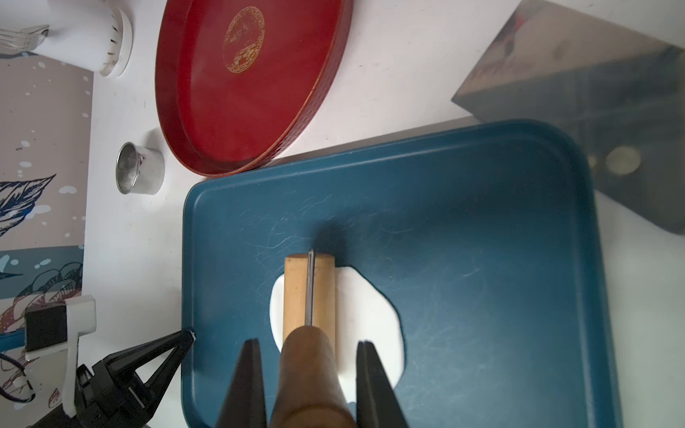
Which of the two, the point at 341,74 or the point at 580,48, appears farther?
the point at 341,74

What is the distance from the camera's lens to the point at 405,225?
0.20 metres

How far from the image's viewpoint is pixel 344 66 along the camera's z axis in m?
0.24

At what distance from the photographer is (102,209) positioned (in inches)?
19.39

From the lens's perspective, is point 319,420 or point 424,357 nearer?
point 319,420

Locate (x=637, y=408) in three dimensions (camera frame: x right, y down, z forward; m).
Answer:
(0.149, 0.092, 0.148)

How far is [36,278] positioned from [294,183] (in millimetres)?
648

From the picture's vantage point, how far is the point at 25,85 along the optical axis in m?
0.50

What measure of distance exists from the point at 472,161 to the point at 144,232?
459mm

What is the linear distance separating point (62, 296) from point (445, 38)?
2.661 feet

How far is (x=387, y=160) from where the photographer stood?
21.0 cm

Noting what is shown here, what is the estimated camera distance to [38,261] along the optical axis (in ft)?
1.72

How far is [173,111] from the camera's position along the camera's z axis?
35.8 cm

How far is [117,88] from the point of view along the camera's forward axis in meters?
0.48

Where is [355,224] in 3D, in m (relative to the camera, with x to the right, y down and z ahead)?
(0.011, 0.007, 0.223)

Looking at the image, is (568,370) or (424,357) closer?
(568,370)

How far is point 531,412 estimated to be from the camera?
0.17 meters

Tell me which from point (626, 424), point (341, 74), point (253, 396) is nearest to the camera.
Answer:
point (253, 396)

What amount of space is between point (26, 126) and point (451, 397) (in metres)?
0.82

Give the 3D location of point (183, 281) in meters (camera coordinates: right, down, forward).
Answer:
(-0.198, 0.077, 0.330)

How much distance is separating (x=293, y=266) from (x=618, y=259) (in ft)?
0.62

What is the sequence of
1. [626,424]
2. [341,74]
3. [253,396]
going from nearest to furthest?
[253,396], [626,424], [341,74]

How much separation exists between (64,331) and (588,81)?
43.0cm
